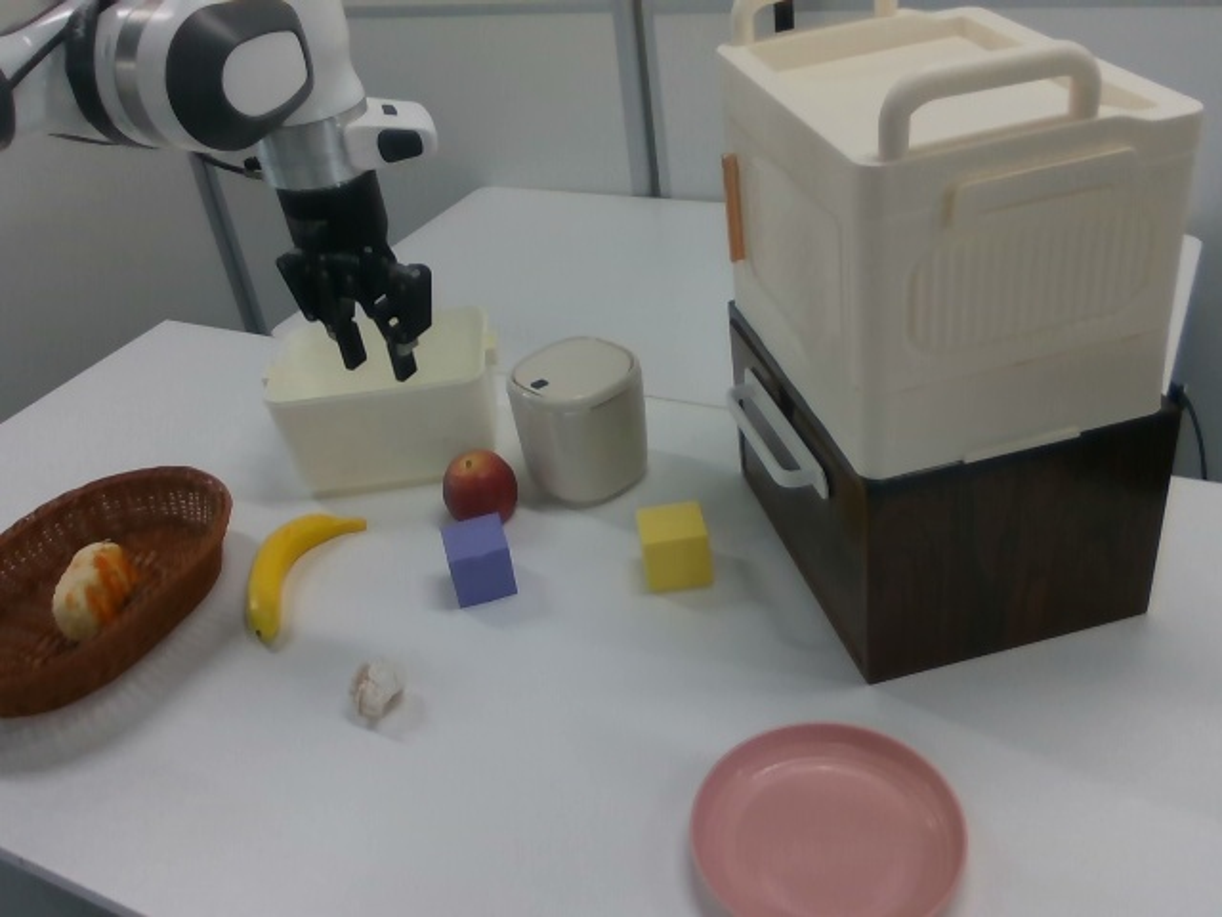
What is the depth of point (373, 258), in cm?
88.1
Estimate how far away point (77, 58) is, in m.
0.726
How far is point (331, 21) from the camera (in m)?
0.786
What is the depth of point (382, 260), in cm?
89.0
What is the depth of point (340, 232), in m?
0.857
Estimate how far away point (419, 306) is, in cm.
89.9
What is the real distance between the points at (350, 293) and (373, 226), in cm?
6.8
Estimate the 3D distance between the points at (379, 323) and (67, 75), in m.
0.280
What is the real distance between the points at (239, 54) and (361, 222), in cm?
17.3
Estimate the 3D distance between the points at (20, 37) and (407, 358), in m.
0.347
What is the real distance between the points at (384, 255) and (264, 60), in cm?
19.4
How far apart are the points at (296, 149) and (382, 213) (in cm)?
9.0
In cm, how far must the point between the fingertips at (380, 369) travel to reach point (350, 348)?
3.1
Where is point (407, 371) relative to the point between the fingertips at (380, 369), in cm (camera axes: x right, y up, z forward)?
2.7, -0.4, -2.7
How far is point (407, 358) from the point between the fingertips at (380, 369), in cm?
4.4
